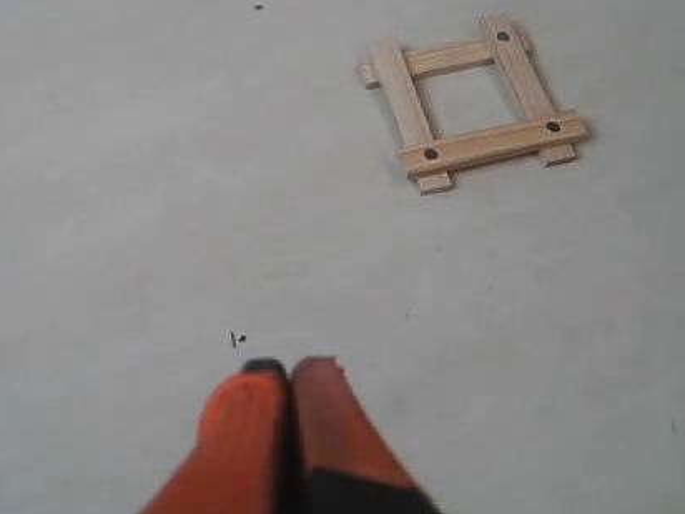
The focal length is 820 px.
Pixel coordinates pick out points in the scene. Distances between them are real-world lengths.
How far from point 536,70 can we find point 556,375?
0.20 meters

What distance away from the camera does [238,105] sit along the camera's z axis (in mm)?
487

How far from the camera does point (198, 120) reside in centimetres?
48.0

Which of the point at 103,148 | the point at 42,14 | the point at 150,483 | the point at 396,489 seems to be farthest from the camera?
the point at 42,14

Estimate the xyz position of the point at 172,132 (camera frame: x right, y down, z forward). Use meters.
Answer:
(-0.101, -0.074, 0.474)

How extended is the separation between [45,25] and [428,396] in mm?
333

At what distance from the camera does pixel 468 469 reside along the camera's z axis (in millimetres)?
392

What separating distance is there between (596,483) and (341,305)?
14.3 cm

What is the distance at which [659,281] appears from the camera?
1.473ft

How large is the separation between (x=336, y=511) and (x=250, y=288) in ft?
1.16

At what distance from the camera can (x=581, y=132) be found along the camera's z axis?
0.48m

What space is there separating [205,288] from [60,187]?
0.347 ft

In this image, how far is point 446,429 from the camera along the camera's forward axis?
40.1 centimetres

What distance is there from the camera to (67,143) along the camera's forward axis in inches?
18.31

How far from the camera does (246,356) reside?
411 mm

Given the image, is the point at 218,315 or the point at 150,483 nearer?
the point at 150,483

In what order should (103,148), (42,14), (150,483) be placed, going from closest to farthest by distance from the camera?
(150,483) < (103,148) < (42,14)

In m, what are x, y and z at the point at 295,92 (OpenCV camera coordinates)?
(-0.029, -0.101, 0.495)

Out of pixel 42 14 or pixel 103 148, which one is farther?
pixel 42 14

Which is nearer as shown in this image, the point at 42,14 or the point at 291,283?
the point at 291,283

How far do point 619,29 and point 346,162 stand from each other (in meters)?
0.21

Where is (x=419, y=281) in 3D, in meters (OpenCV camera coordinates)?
(0.041, 0.013, 0.438)

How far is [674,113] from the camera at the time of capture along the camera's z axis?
0.51 m
